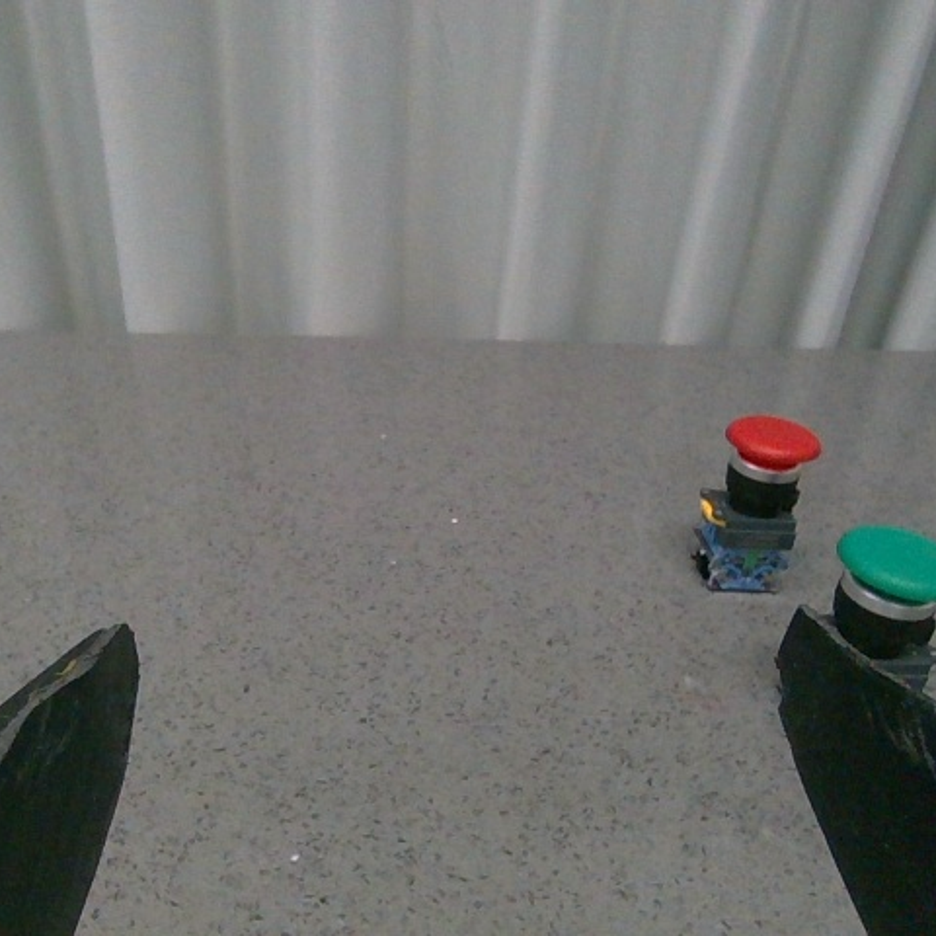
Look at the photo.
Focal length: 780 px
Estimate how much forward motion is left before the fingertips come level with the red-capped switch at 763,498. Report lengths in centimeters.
About 21.2 centimeters.
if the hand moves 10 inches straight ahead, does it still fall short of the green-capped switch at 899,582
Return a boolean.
False
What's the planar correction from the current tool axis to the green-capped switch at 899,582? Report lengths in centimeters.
Right by 16.3 centimeters, then down by 8.5 centimeters.
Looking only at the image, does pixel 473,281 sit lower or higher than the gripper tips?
Higher.
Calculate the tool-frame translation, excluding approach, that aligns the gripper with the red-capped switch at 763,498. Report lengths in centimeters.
Right by 16.2 centimeters, then down by 10.7 centimeters.
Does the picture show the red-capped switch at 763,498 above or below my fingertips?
Above.
